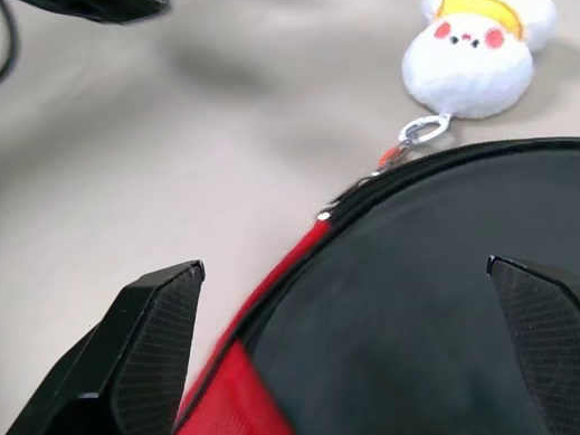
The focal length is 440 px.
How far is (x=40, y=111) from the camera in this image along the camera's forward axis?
288 mm

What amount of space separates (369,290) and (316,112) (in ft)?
0.368

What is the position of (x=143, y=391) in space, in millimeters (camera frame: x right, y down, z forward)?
(-23, 27, 68)

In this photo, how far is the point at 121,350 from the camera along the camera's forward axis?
6.4 centimetres

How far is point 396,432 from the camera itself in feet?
0.450

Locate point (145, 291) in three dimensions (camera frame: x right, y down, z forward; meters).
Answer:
(-0.026, 0.013, 0.078)

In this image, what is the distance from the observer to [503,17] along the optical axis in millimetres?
200

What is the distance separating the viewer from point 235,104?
0.254 m

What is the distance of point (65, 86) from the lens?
0.976ft

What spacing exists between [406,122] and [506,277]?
5.42 inches

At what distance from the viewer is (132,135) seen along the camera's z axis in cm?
25.8

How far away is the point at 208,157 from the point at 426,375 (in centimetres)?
15.2

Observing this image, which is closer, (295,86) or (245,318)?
(245,318)

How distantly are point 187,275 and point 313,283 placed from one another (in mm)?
80

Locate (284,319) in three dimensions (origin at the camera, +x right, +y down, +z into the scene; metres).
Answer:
(-0.002, 0.038, 0.164)

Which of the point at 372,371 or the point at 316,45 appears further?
the point at 316,45

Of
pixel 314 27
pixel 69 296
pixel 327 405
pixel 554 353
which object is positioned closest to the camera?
pixel 554 353

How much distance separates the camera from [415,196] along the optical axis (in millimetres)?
180

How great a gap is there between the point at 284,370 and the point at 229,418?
2.5 cm

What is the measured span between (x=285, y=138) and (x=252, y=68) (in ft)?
0.217

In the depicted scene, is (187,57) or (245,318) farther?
(187,57)

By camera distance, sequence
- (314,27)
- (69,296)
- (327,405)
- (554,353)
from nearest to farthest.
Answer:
(554,353) < (327,405) < (69,296) < (314,27)

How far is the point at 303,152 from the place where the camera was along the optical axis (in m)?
0.222
